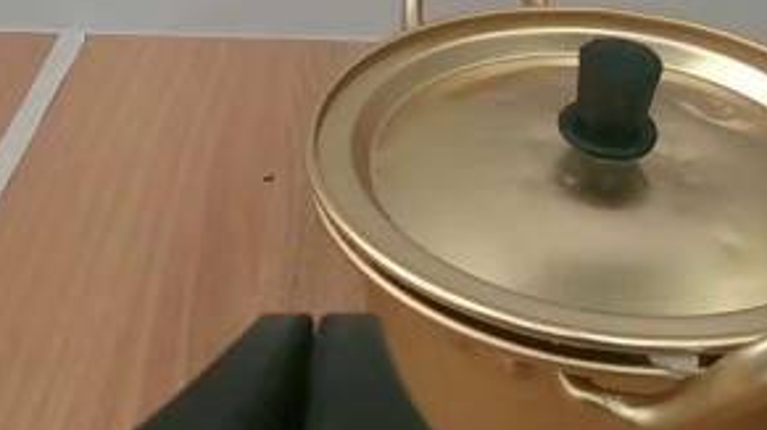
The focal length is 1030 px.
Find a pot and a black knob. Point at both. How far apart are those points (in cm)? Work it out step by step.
Pot: pixel (625, 230), depth ≈ 25.2 cm
Black knob: pixel (607, 120), depth ≈ 27.4 cm
Offset in the image plane ≈ 2.7 cm
Depth offset = 27.4 - 25.2 = 2.2 cm
Total distance = √(offset in the image plane² + depth offset²) = √(2.7² + 2.2²) = 3.5 cm
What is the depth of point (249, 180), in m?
0.393
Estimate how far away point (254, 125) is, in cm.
42.6
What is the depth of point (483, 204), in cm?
26.3
